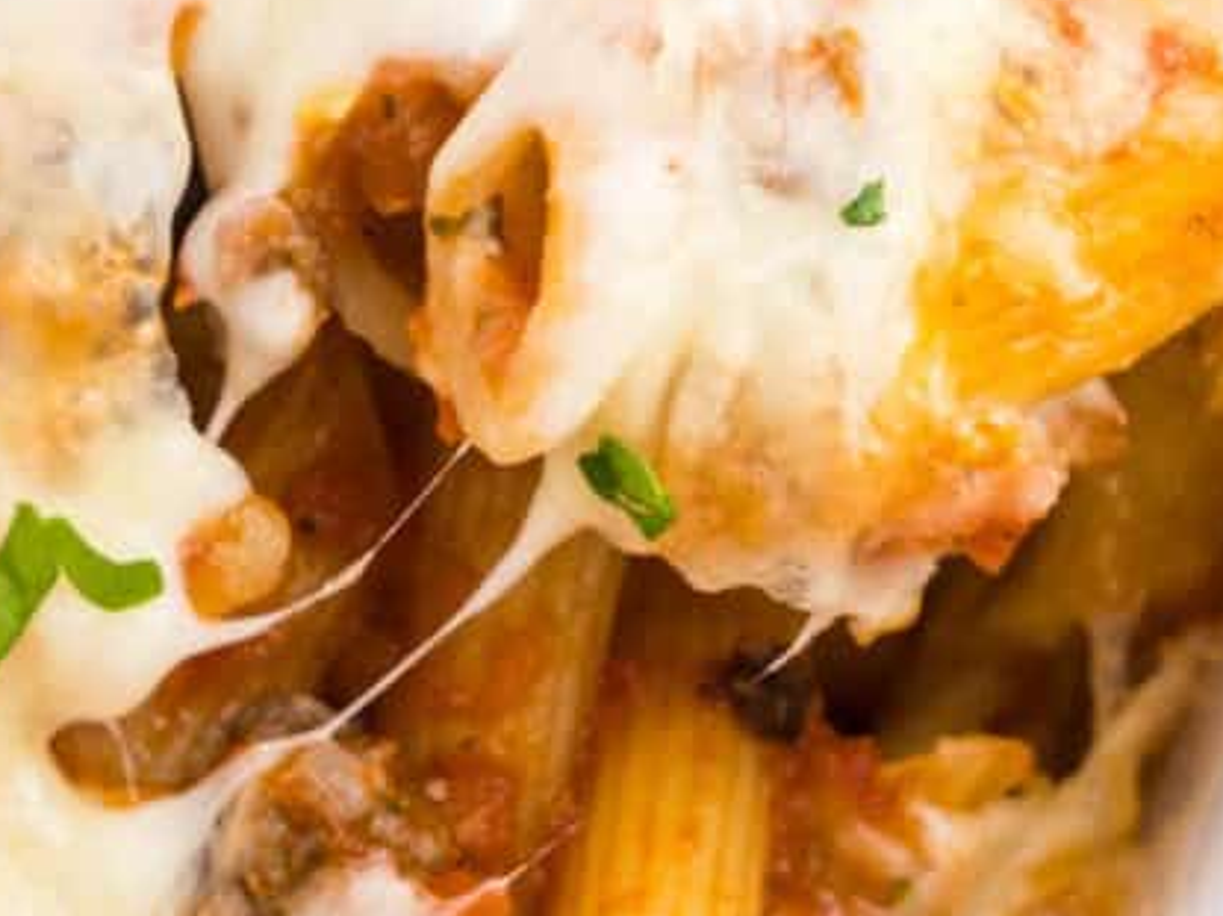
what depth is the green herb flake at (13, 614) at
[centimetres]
30.0 cm or so.
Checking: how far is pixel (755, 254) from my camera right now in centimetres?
Pixel (755, 254) sits about 30.2 cm away.
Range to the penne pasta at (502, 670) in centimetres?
That's 31.9 cm.
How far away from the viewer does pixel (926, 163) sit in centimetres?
The camera is 30.7 cm from pixel (926, 163).
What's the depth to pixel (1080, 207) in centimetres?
Around 30.8 cm.
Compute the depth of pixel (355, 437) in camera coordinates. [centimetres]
The depth is 32.2 cm.
